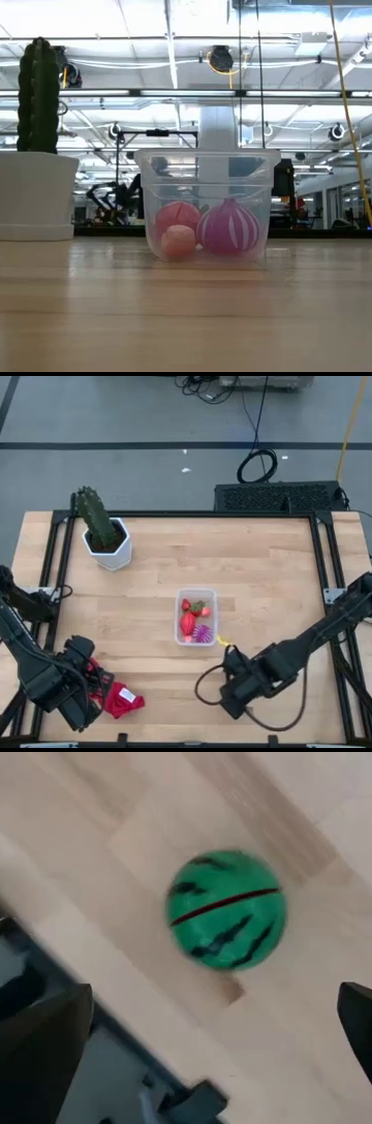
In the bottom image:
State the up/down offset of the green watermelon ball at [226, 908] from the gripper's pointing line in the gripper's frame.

Just 18 millimetres up.

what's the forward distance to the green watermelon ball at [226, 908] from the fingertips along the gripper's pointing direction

Roughly 43 millimetres.

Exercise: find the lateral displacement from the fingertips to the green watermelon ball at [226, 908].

Roughly 9 millimetres to the right for the green watermelon ball at [226, 908].

